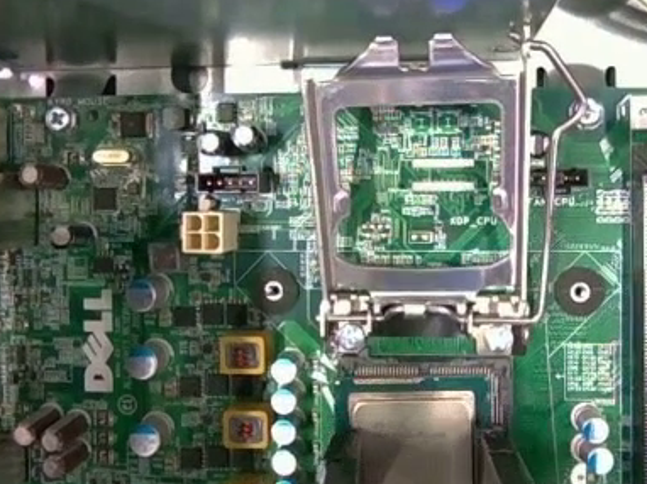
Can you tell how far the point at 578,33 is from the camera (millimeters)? 163 mm.
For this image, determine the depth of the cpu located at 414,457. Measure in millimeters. The camera is 163 mm from the cpu located at 414,457.
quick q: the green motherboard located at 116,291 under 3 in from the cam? no
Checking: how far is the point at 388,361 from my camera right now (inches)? Maybe 6.5 in.
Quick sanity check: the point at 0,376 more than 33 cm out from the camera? no
